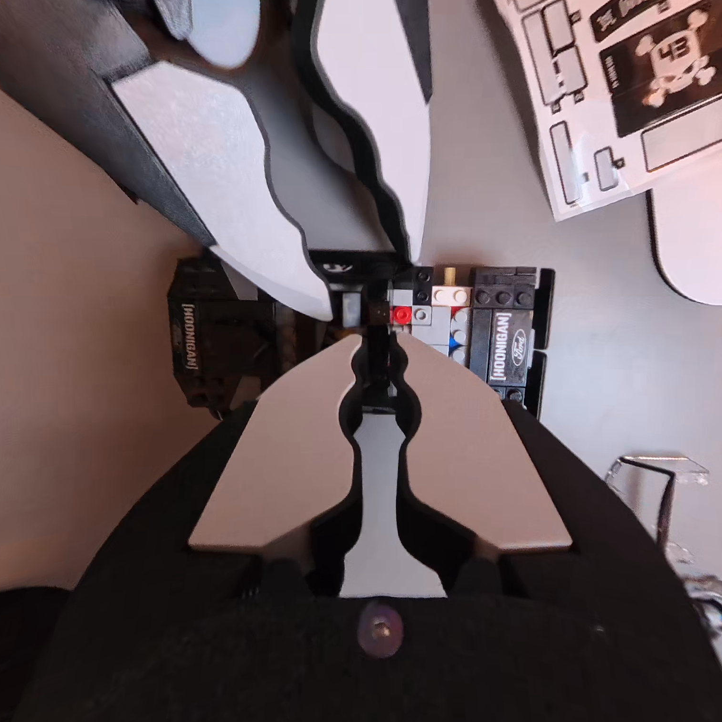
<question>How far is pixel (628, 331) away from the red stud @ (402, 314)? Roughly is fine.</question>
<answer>The actual distance between pixel (628, 331) and the red stud @ (402, 314) is close to 108 mm.</answer>
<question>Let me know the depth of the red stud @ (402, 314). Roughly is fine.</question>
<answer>The red stud @ (402, 314) sits 158 mm from the camera.</answer>
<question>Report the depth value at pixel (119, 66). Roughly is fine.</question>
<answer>The camera is separated from pixel (119, 66) by 87 mm.</answer>
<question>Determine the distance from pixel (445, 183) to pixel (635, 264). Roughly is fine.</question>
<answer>Pixel (445, 183) and pixel (635, 264) sit about 92 mm from each other.</answer>
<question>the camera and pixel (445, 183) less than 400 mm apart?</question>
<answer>yes</answer>
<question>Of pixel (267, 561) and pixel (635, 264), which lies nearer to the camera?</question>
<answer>Of pixel (267, 561) and pixel (635, 264), nearest the camera position is pixel (267, 561).</answer>
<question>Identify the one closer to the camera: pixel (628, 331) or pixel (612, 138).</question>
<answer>Between pixel (628, 331) and pixel (612, 138), the lens is nearest to pixel (612, 138).</answer>
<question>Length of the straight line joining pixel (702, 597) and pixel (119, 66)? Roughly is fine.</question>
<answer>Pixel (702, 597) and pixel (119, 66) are 305 mm apart.</answer>
